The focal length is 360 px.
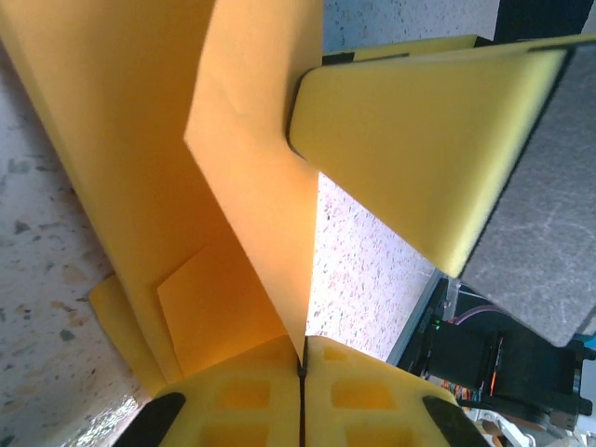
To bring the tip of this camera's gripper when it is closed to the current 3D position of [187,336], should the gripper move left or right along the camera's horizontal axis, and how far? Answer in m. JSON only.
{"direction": "left", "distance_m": 0.029}

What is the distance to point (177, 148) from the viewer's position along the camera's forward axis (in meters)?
0.077

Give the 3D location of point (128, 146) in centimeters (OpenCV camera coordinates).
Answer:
(-3.2, -1.5, 6.9)

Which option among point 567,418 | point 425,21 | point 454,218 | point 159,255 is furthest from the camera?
point 567,418

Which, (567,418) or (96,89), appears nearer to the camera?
(96,89)

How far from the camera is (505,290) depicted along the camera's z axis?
6.1cm

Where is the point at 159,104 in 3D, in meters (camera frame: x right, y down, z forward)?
(-0.027, -0.024, 0.072)

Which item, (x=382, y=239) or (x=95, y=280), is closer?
(x=95, y=280)

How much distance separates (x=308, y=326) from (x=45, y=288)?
0.114 meters

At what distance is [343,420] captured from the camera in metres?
0.057

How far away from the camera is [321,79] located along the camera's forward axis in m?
0.063

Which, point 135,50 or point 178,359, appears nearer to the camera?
point 135,50

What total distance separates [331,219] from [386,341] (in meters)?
0.175

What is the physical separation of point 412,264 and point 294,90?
27.0 cm

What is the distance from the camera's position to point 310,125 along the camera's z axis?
0.066 meters

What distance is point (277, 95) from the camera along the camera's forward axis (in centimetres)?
6.8

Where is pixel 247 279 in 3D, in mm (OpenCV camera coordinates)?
(-14, 16, 100)

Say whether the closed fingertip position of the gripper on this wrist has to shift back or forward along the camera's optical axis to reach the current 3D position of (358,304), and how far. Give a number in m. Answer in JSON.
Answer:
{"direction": "forward", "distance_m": 0.120}

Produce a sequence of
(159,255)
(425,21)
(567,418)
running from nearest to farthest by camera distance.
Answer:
1. (159,255)
2. (425,21)
3. (567,418)

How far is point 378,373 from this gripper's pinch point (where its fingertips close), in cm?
2.8

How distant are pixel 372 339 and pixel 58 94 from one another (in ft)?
0.782

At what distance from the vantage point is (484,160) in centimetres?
5.1

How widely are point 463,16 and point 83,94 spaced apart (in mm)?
335

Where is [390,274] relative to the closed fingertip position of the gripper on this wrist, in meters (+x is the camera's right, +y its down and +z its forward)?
(0.065, 0.003, 0.168)

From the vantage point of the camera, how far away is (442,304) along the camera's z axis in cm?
47.2

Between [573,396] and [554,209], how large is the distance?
354 mm

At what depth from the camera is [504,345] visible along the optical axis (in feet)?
1.179
